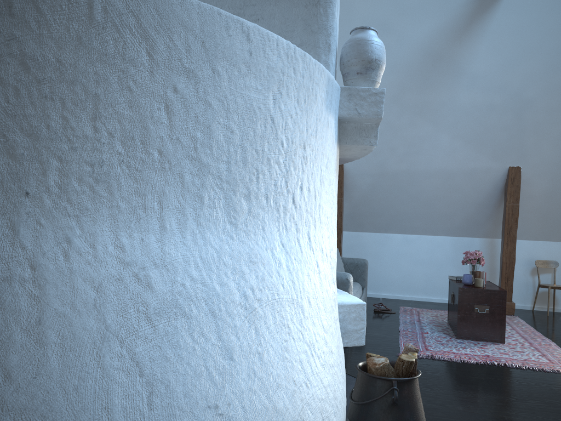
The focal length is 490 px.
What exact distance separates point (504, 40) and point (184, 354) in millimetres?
5316

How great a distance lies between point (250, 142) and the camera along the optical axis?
4.66ft

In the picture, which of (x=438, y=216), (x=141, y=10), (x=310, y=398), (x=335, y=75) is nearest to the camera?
(x=141, y=10)

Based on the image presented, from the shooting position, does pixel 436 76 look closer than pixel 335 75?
No

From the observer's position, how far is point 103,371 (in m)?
0.96

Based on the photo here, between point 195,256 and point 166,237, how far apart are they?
3.5 inches

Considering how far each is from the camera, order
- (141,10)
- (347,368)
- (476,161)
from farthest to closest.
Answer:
(476,161), (347,368), (141,10)

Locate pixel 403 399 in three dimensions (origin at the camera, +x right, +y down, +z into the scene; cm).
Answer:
(58, 89, 229)

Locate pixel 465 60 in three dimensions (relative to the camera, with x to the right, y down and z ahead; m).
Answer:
(2.05, -1.67, 5.40)

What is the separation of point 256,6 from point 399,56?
12.5ft

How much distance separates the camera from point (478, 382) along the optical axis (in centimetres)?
329

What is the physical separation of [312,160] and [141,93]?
0.70 m

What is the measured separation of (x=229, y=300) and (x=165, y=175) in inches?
14.0

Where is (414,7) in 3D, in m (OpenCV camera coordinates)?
(1.43, -2.16, 5.17)

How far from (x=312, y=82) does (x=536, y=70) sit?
4.63 metres

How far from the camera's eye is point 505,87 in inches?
216

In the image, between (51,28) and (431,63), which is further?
(431,63)

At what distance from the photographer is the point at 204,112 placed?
4.30ft

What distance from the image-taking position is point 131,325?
1.04m

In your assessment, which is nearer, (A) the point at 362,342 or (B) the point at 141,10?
(B) the point at 141,10

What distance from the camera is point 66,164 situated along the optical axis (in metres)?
1.11

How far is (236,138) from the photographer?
139 centimetres

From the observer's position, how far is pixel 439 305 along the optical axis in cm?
667
